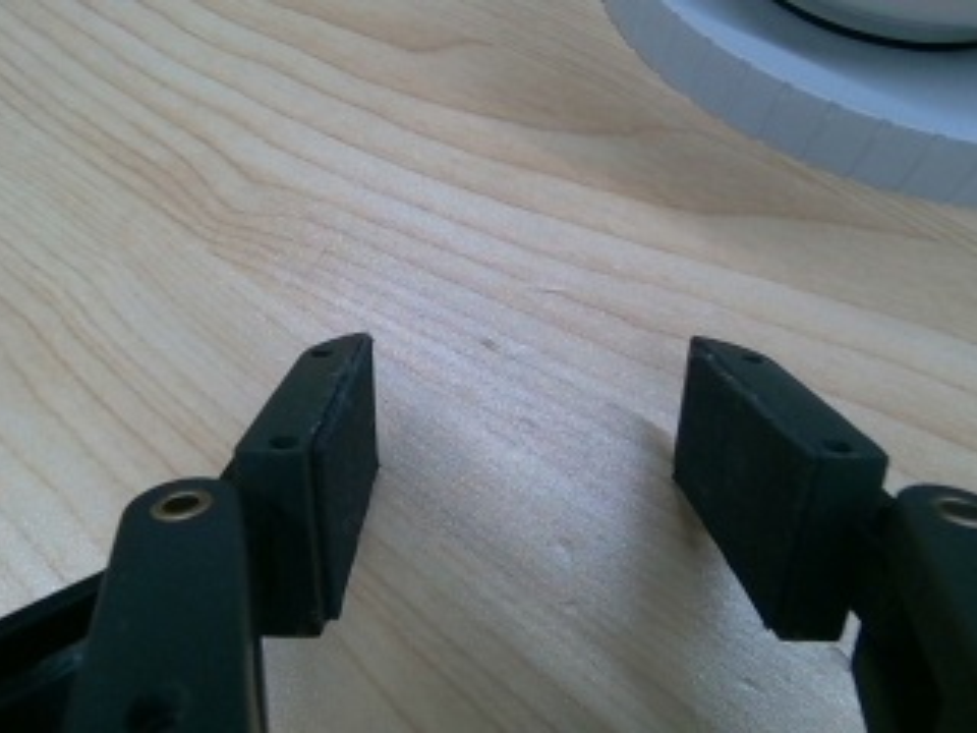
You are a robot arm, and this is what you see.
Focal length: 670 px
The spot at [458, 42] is 0.000 m above the table.
